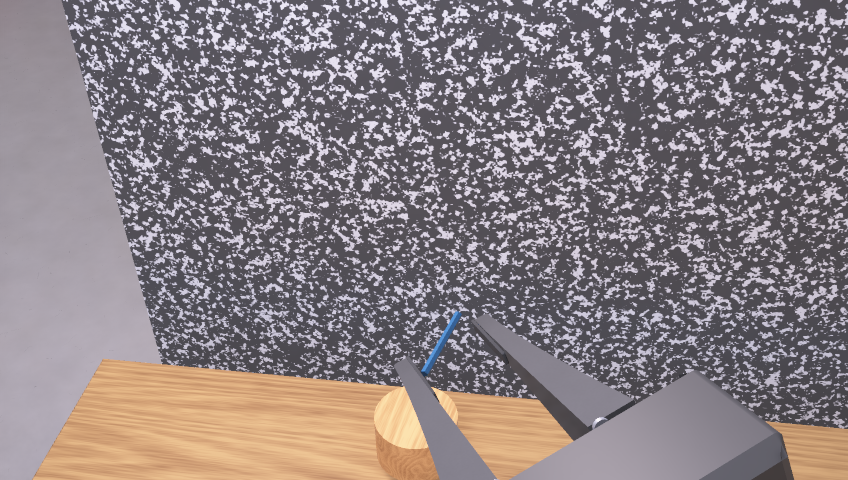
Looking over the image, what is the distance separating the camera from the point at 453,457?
0.28 metres

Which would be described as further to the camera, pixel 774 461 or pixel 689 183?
pixel 689 183

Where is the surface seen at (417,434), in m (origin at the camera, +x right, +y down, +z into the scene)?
(-0.004, 0.125, 0.591)

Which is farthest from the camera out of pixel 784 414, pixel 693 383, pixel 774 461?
pixel 784 414

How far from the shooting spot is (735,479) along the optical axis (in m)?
0.22

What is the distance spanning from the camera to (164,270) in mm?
768

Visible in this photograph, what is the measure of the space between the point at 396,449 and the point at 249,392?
140 millimetres

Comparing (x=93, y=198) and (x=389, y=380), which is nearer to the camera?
(x=389, y=380)

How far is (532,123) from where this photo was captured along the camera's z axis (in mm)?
631

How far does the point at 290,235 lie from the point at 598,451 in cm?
51.0

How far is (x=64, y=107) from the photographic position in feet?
7.42

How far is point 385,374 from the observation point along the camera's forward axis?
0.81 m

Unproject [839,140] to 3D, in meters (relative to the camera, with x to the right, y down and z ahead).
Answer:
(0.274, -0.066, 0.605)

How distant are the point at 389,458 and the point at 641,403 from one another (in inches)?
14.58

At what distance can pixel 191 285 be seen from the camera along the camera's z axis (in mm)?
774

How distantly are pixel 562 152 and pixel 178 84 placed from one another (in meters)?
0.28

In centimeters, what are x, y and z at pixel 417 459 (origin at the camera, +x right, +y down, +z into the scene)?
(-0.4, 14.1, 58.8)

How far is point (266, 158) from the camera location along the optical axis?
0.68m

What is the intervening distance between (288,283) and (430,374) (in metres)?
0.15

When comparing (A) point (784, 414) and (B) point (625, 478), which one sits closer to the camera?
(B) point (625, 478)

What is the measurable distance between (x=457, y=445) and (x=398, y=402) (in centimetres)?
33.8

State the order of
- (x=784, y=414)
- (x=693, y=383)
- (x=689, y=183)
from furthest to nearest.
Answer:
(x=784, y=414), (x=689, y=183), (x=693, y=383)

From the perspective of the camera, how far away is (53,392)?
150.7 cm
